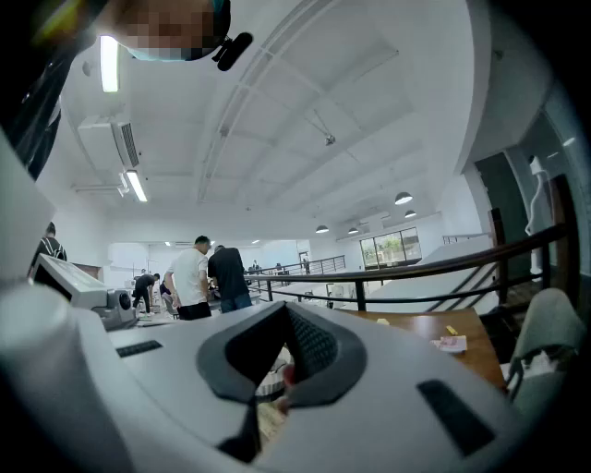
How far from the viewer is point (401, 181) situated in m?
4.237

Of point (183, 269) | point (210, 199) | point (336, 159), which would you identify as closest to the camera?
point (183, 269)

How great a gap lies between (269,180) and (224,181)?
1.283m

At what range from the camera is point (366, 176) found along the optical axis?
410.8 cm

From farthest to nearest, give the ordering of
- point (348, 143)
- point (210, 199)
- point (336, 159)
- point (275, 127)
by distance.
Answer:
1. point (210, 199)
2. point (336, 159)
3. point (348, 143)
4. point (275, 127)

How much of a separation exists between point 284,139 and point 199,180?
2209 millimetres

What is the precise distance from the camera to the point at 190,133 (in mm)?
1785

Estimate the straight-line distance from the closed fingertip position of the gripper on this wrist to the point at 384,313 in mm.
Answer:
1068

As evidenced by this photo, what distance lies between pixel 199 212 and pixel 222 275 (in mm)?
3342

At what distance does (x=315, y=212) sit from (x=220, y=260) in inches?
203.43

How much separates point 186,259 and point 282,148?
2845 mm

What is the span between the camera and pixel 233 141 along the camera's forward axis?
236.9 cm

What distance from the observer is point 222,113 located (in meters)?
1.595

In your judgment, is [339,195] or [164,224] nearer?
[164,224]

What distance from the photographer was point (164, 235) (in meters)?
3.197

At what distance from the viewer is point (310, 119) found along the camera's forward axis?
7.157ft

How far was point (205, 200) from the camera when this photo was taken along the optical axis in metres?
3.940

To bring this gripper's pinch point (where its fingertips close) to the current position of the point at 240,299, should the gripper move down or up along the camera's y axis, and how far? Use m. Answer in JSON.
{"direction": "down", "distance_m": 0.684}

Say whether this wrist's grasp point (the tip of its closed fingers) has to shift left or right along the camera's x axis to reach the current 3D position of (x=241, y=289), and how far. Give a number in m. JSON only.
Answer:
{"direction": "left", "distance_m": 0.539}

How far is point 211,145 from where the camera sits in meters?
2.114

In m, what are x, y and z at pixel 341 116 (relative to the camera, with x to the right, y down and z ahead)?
(1.035, -2.334, 2.139)

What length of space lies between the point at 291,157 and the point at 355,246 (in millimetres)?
5224

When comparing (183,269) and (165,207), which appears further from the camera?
(165,207)

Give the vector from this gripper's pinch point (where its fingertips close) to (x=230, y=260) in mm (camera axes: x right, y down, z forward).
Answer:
(-670, 226, 1451)

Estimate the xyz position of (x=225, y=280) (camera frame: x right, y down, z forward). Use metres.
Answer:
(-0.721, 0.510, 1.499)

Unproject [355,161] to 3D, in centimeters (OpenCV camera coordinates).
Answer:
(192.1, -216.0, 350.9)

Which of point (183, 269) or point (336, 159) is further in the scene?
point (336, 159)
